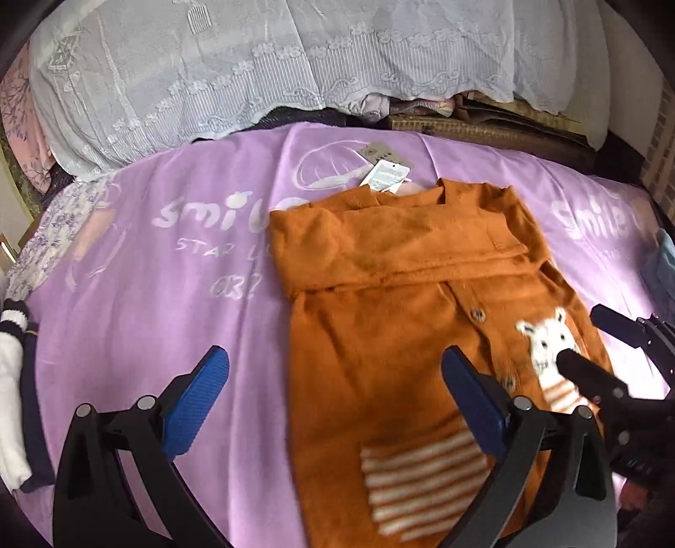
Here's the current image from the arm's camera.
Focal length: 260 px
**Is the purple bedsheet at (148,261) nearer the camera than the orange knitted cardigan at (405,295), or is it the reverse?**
The orange knitted cardigan.

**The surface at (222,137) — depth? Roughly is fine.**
54 centimetres.

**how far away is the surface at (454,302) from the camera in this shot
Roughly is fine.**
21 centimetres.

